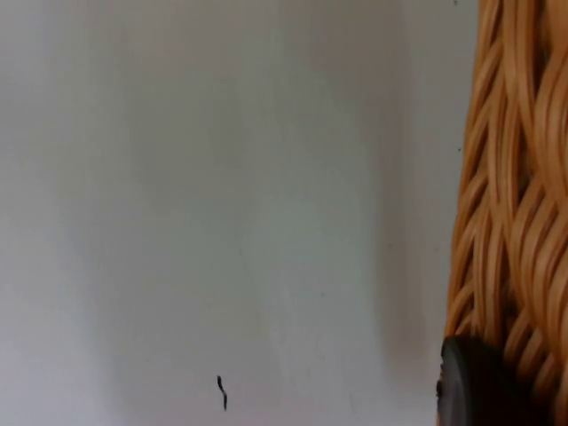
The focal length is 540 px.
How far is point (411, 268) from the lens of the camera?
0.214 m

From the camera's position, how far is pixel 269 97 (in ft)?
0.577

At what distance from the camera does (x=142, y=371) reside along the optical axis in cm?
17.8

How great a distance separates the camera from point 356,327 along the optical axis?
8.24 inches

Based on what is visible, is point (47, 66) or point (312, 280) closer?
point (47, 66)

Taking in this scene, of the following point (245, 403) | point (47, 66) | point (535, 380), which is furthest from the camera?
point (245, 403)

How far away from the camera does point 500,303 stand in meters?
0.116

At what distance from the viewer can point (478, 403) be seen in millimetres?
112

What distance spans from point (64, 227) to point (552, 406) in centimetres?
13.3

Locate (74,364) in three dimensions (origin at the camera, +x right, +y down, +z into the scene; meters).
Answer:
(-0.066, 0.044, 0.169)

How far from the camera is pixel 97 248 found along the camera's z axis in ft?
0.542

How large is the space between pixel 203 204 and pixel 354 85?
6.5 cm

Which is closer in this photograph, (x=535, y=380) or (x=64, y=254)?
(x=535, y=380)

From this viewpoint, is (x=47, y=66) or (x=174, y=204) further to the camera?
(x=174, y=204)

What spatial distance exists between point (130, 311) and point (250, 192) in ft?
0.178

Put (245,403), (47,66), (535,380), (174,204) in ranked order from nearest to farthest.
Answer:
(535,380) < (47,66) < (174,204) < (245,403)

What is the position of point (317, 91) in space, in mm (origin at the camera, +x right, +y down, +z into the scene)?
(10, -43, 181)

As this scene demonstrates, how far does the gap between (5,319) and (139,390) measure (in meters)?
0.047

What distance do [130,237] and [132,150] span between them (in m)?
0.027

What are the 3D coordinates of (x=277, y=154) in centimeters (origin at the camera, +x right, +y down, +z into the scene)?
(-0.3, -2.3, 18.2)

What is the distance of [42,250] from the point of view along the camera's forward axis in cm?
15.9

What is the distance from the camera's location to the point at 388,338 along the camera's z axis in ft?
0.710

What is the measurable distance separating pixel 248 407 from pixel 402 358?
66 millimetres
